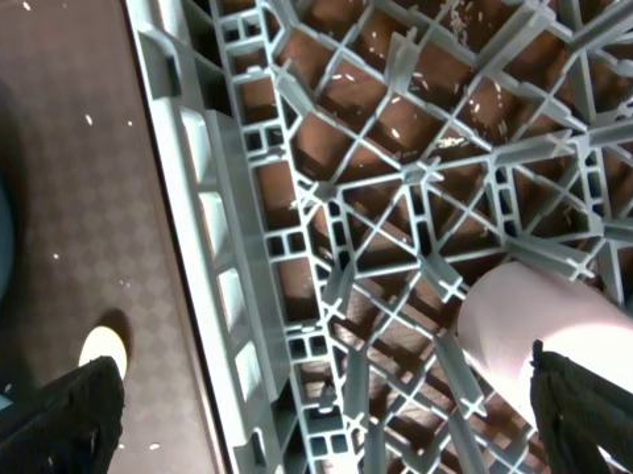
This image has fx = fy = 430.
Is the grey rack at (x=427, y=173) left or right of the gripper, and by how much? Use mm.
=> 63 millimeters right
Does aligning the hand with the pink cup at (x=559, y=331) involve moving right? Return a boolean.
=> true
